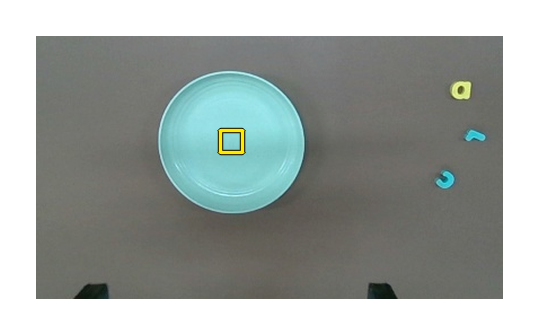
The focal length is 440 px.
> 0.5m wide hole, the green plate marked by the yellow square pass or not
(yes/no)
Yes.
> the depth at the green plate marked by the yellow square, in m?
0.612m.
